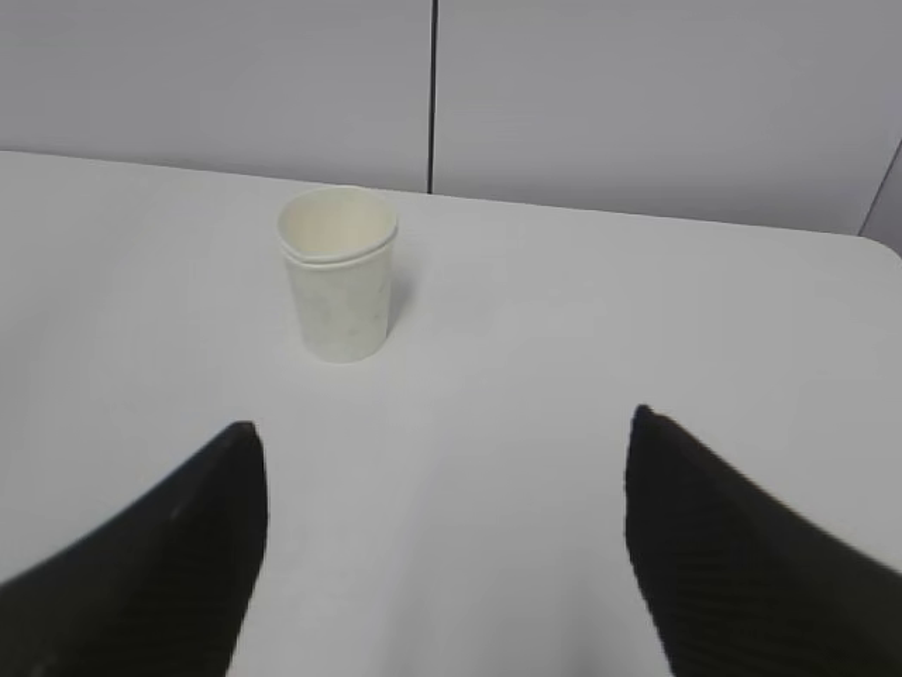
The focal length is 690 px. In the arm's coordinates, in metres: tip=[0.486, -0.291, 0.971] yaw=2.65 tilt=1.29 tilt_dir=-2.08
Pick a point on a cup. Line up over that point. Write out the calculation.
Cup: pixel (340, 275)
Going straight down, the gripper lands: below the picture
Error right in the picture ≈ -0.047 m
Error up in the picture ≈ 0.225 m
Picture right, in the arm's axes = (cos(yaw), sin(yaw)) = (cos(2.65), sin(2.65)) = (-0.882, 0.472)
Picture up, in the arm's axes = (-sin(yaw), cos(yaw)) = (-0.472, -0.882)
Move = error right × picture right + error up × picture up = -0.047 × (-0.882, 0.472) + 0.225 × (-0.472, -0.882) = (-0.065, -0.221) m
Goal = tip + move = (0.486, -0.291) + (-0.065, -0.221) = (0.421, -0.512) m
Distance to move = √((-0.065)² + (-0.221)²) = 0.230 m
Lined up to begin with (within 0.02 m)? 0.230 ≥ 0.02, so no
